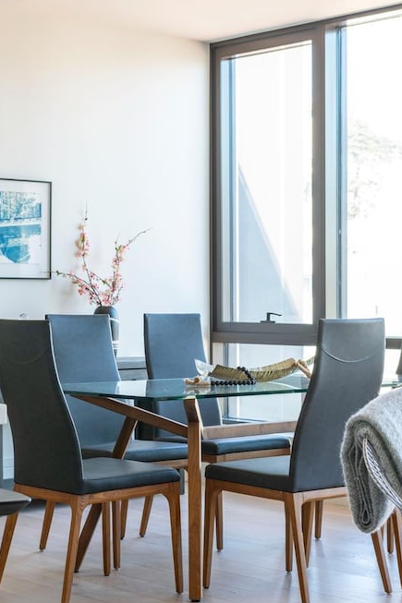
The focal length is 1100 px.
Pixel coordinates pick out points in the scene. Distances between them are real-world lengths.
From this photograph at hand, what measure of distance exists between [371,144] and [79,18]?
1.80m

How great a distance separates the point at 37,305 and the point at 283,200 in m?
1.65

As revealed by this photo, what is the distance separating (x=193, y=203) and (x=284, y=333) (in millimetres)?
1017

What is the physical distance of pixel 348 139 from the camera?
6276 mm

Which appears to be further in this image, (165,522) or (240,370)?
(165,522)

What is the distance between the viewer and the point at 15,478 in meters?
4.00

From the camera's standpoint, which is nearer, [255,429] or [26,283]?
[255,429]

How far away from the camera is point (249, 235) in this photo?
270 inches

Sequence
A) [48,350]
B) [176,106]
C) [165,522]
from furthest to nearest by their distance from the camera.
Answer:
1. [176,106]
2. [165,522]
3. [48,350]

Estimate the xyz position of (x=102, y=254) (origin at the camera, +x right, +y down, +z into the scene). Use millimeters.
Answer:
(-571, -272, 6330)

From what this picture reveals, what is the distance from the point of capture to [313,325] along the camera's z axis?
636 centimetres

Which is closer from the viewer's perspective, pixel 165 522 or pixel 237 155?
pixel 165 522

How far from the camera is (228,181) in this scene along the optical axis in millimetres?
6935

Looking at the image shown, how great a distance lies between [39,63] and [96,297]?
4.39ft

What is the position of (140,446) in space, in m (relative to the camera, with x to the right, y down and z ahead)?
(-0.25, 0.61, 4.62)

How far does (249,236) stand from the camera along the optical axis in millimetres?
6856

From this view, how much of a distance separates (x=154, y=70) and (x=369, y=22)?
4.32ft

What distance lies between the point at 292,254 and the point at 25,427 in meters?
2.99

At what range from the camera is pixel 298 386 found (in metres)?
4.08

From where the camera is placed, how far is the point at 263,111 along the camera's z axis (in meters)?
6.73

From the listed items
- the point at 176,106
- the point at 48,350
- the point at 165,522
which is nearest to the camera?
the point at 48,350

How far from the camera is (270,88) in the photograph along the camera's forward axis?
669 centimetres

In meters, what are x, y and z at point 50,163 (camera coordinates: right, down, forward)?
(-0.84, -0.77, 6.11)
